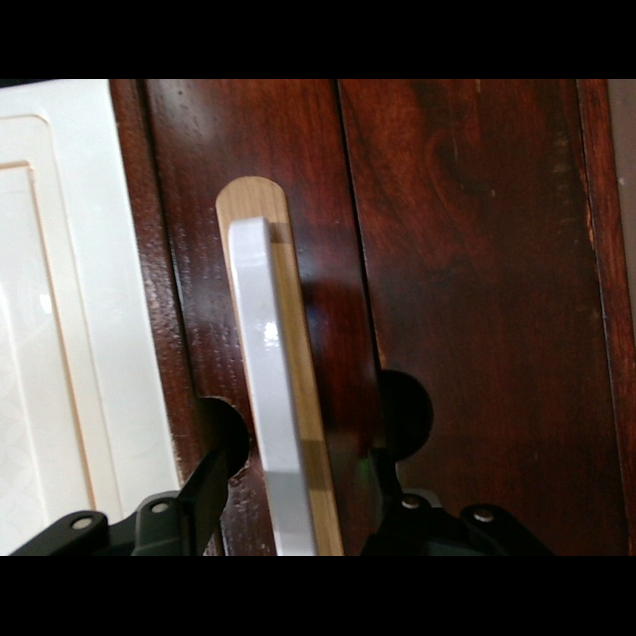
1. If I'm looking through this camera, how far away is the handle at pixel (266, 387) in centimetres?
It's about 13.8 cm away.
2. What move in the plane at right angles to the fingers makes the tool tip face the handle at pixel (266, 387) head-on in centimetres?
0.7 cm left and 3.3 cm up to line up with the handle at pixel (266, 387).
